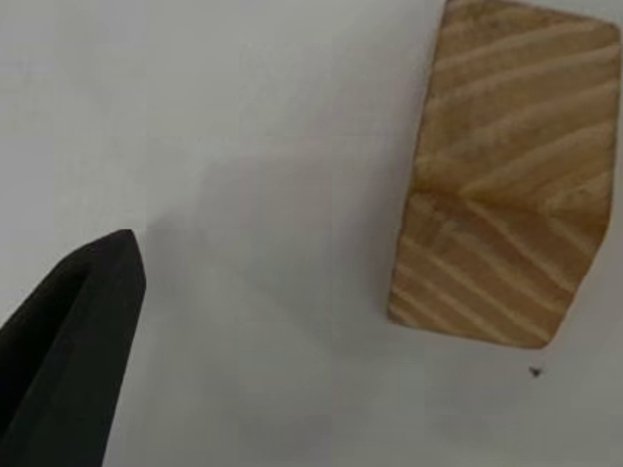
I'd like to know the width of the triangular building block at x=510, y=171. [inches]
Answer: It measures about 1.0 inches.
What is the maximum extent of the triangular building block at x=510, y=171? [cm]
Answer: Looks like 4.8 centimetres.
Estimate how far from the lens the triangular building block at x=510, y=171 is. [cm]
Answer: 11.4 centimetres from the camera.
